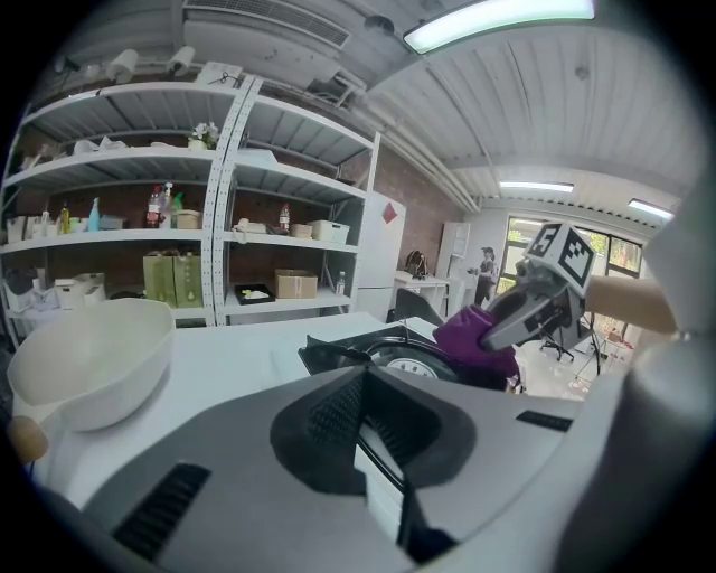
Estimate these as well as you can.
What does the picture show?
A fisheye view of a bright room with a gripper over a white table, a pale bowl on the left, a second gripper with printed markers by a purple object on the right, and stocked metal shelves behind.
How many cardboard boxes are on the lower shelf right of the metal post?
There is one brown cardboard box there.
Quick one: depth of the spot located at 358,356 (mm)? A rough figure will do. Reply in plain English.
196 mm.
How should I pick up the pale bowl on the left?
Grip it firmly by the rim or handle and keep it level as you lift.
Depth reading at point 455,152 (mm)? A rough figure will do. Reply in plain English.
About 2183 mm from the camera.
